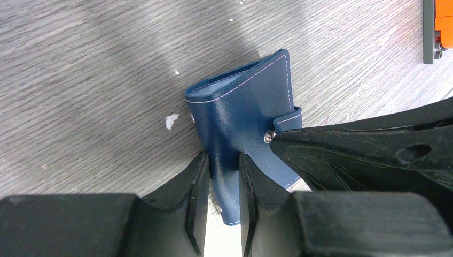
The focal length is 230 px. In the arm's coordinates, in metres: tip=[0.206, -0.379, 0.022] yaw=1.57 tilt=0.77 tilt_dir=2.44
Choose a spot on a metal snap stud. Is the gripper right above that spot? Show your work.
Metal snap stud: pixel (269, 135)
Where the gripper would land: (221, 157)
Error right in the picture ≈ 0.032 m
Error up in the picture ≈ 0.012 m
Picture right, in the arm's axes = (cos(yaw), sin(yaw)) = (cos(1.57), sin(1.57)) = (0.001, 1.000)
Picture up, in the arm's axes = (-sin(yaw), cos(yaw)) = (-1.000, 0.001)
Move = error right · picture right + error up · picture up = 0.032 · (0.001, 1.000) + 0.012 · (-1.000, 0.001) = (-0.012, 0.032) m
New position = tip + move = (0.206, -0.379) + (-0.012, 0.032) = (0.194, -0.347) m
Length of the move = √((-0.012)² + 0.032²) = 0.034 m
Lined up (within 0.02 m)? 0.034 ≥ 0.02, so no
